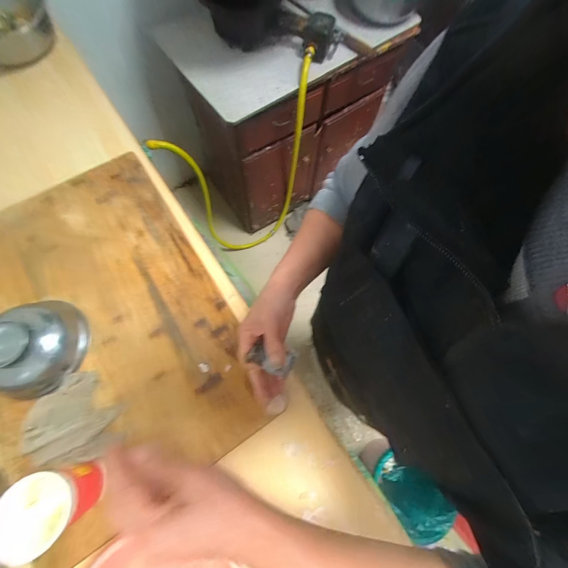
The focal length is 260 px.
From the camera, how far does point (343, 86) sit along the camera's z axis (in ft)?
2.990

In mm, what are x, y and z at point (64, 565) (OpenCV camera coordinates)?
(-273, 350, 321)

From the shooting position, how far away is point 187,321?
0.414 metres

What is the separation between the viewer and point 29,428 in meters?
0.349

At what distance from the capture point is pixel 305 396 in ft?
1.326

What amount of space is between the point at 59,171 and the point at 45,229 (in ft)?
0.731

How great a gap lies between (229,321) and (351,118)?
3.465ft

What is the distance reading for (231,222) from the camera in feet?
4.259

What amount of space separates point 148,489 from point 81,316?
0.330 m

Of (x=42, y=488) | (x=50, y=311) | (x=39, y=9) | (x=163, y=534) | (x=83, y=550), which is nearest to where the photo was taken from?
(x=163, y=534)

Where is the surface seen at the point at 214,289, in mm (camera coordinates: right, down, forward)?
(-117, 10, 434)

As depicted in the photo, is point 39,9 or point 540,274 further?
point 39,9

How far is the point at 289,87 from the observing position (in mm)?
775

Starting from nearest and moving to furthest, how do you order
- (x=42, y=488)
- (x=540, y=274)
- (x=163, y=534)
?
1. (x=540, y=274)
2. (x=163, y=534)
3. (x=42, y=488)

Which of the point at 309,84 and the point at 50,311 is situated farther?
the point at 309,84

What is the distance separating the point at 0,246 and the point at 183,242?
0.322 metres

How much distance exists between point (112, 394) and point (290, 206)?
3.892ft

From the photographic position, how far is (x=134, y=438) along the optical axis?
1.199ft

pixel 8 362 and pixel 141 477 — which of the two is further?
pixel 8 362

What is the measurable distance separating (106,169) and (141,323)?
1.067 feet

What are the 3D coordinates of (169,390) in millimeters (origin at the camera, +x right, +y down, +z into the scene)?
(-173, 160, 388)

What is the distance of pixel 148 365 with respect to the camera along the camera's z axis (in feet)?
1.304

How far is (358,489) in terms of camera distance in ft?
1.194
